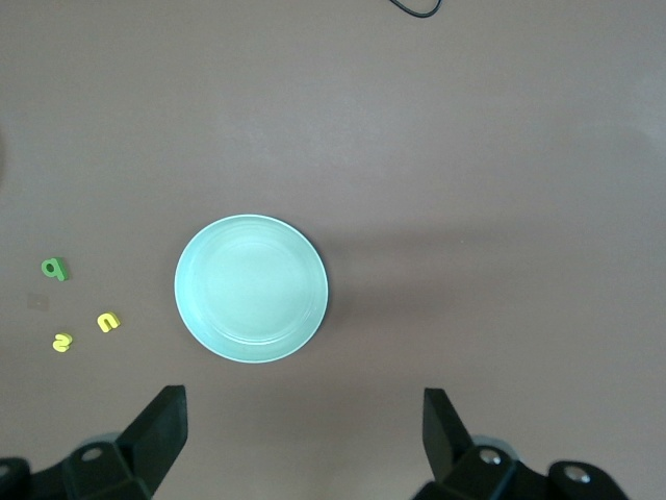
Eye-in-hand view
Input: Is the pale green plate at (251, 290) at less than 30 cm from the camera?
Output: No
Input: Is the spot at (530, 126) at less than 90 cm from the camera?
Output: Yes
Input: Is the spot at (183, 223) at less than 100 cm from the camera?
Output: Yes
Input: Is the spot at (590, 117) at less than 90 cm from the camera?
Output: Yes
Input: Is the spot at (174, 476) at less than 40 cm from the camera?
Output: No
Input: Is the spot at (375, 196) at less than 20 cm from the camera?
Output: No
